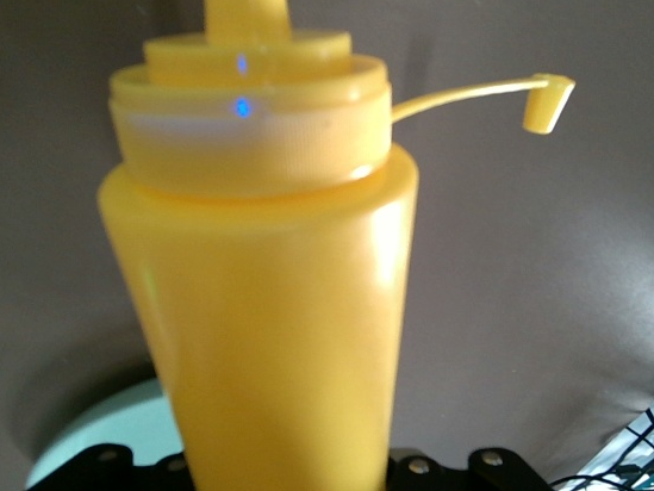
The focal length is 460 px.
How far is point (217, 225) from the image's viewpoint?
0.06m

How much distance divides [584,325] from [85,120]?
1.068ft

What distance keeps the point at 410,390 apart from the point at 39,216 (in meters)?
0.25

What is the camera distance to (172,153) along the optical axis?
6.2cm

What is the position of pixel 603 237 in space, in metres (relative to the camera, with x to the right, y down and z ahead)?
(0.158, -0.004, 0.257)

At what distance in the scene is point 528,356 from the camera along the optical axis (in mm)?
328

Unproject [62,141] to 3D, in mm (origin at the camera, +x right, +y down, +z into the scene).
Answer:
(-87, -34, 154)

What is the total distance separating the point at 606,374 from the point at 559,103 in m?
0.30

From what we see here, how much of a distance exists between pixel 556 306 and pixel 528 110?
0.16 meters

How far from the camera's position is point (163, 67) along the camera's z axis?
7.1 centimetres

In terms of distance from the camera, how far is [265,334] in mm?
64

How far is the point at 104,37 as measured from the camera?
5.41 inches

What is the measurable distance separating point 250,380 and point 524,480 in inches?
2.53

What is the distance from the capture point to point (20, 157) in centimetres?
15.4

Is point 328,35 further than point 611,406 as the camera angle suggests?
No

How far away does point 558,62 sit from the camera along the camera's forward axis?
17.7 centimetres

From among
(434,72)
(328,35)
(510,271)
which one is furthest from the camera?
(510,271)

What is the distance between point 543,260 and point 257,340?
23.4 centimetres

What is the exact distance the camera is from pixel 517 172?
209 millimetres

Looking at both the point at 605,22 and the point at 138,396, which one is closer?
the point at 605,22

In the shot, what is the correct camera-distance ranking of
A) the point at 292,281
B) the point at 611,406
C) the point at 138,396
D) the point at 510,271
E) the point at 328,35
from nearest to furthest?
the point at 292,281 < the point at 328,35 < the point at 138,396 < the point at 510,271 < the point at 611,406

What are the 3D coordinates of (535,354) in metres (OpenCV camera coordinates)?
(0.152, 0.080, 0.328)

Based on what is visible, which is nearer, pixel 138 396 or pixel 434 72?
pixel 434 72
